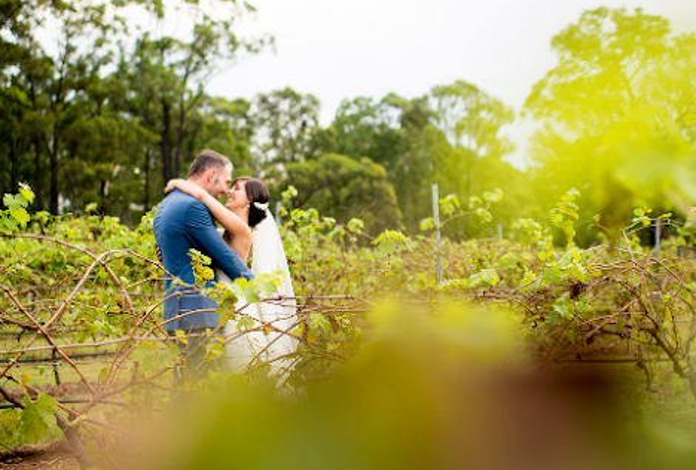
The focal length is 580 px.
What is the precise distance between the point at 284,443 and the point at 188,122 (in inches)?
1214

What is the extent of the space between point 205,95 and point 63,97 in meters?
6.89

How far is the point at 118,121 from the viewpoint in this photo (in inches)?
1149

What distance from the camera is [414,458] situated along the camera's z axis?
3.78ft

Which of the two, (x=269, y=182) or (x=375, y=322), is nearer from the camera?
(x=375, y=322)

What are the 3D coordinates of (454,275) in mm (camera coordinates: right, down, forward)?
(869, 336, 4715)

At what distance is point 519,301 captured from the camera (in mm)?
2212

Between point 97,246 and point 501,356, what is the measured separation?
17.8 ft

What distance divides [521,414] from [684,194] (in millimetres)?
653

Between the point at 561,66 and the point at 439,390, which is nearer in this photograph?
the point at 561,66

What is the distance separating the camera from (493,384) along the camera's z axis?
3.87 feet

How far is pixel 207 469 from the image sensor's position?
4.02 ft

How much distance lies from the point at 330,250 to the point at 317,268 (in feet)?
3.07

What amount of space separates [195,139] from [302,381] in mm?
30697

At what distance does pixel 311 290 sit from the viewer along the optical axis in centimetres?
468

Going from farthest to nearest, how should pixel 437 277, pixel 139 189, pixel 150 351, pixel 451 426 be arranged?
pixel 139 189 > pixel 437 277 > pixel 150 351 > pixel 451 426

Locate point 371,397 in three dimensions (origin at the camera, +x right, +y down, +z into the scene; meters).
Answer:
(0.05, 0.35, 1.23)

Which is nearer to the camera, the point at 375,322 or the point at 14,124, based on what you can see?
the point at 375,322

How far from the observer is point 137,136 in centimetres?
2959

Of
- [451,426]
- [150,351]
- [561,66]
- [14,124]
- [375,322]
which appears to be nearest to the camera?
[561,66]

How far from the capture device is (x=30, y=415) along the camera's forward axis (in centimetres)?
138

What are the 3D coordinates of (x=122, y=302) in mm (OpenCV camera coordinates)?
(-1094, 329, 2783)

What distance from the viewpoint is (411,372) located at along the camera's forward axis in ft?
3.97
